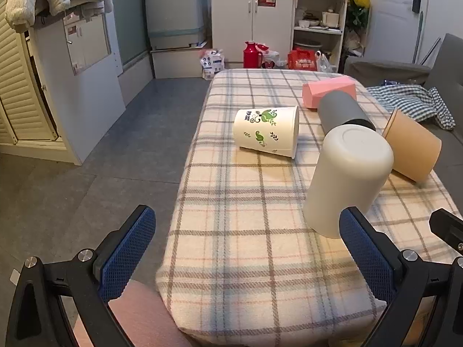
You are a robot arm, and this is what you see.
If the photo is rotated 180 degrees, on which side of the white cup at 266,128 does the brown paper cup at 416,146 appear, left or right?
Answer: left
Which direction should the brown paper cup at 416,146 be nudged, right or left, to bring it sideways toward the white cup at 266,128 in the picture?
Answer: left
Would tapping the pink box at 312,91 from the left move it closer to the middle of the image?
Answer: no
